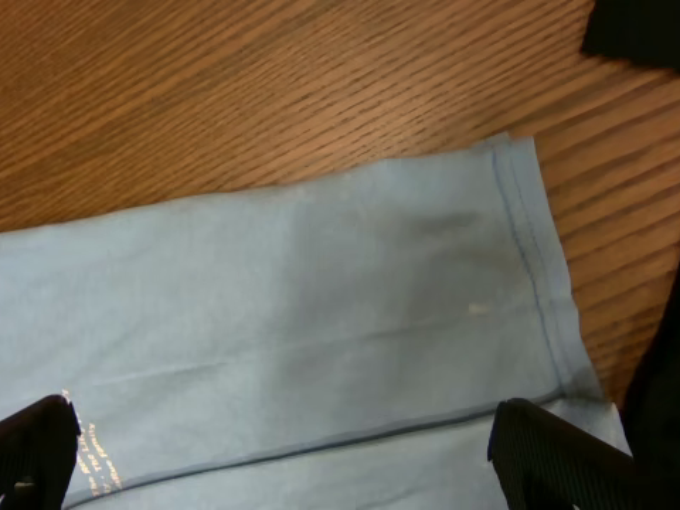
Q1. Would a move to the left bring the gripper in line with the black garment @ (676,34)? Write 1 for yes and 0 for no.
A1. 0

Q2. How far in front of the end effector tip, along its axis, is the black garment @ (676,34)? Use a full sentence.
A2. The gripper's remaining advance to be level with the black garment @ (676,34) is 113 millimeters.

